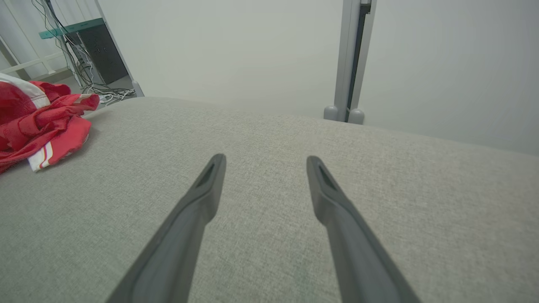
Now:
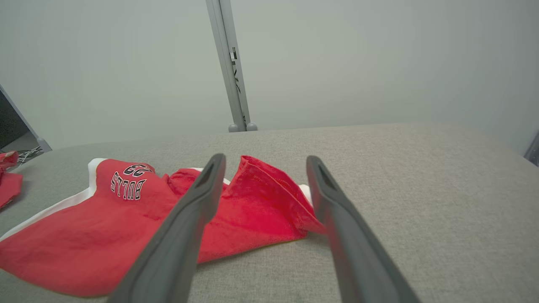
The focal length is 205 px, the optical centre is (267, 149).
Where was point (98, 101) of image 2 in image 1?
[189, 52]
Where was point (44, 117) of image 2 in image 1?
[141, 61]
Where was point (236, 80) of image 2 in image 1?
[357, 48]
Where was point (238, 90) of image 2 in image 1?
[356, 63]
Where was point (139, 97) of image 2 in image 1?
[230, 53]
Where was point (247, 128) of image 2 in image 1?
[350, 114]
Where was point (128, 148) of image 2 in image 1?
[208, 116]
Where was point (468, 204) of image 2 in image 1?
out of view
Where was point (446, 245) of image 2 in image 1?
out of view
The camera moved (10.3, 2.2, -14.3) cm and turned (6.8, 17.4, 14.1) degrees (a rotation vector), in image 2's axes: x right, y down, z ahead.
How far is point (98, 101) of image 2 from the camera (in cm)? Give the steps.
In image 1: (189, 52)
Lens distortion: small
Corrected for the turn = (189, 52) rotated by (-6.8, -17.4, -14.1) degrees = (89, 97)
Shift in x = 89 − 98 = -9 px, too small to triangulate
Estimated depth ≈ 77.0 cm
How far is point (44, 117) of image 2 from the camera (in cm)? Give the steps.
In image 1: (141, 61)
Lens distortion: too large to triangulate
Estimated depth ≈ 84.2 cm
